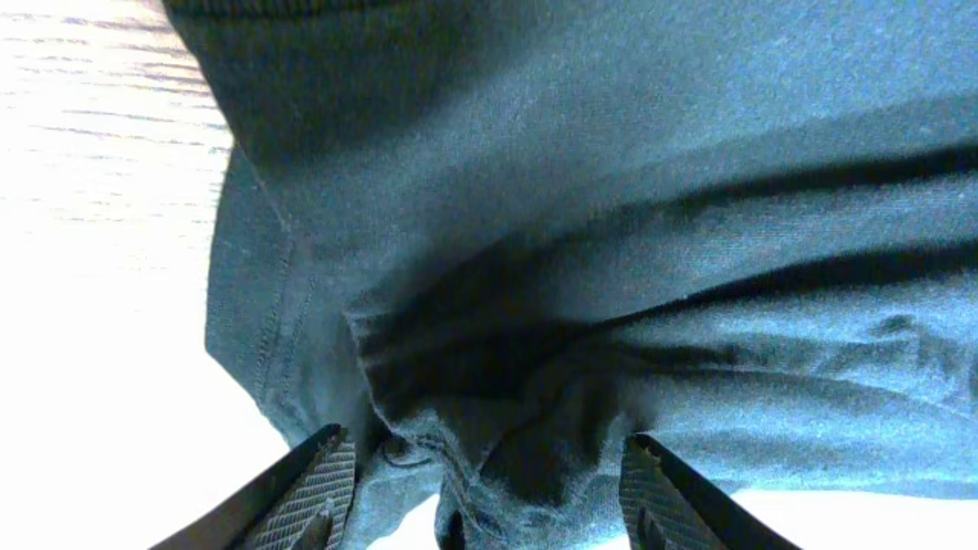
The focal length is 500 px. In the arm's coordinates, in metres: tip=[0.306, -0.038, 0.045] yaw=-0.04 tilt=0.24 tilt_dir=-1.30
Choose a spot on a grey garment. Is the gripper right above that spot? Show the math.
Grey garment: at (599, 220)
Where the gripper would land: (476, 313)
Error right in the picture ≈ 0.029 m
Error up in the picture ≈ 0.024 m
Picture right, in the arm's axes = (cos(yaw), sin(yaw)) = (cos(-0.04), sin(-0.04)) = (0.999, -0.040)
Picture up, in the arm's axes = (-sin(yaw), cos(yaw)) = (0.040, 0.999)
Move = error right × picture right + error up × picture up = 0.029 × (0.999, -0.040) + 0.024 × (0.040, 0.999) = (0.030, 0.023) m
Target = tip + move = (0.306, -0.038) + (0.030, 0.023) = (0.336, -0.015) m
Length of the move = √(0.030² + 0.023²) = 0.038 m
Lined up (within 0.02 m)? 0.038 ≥ 0.02, so no
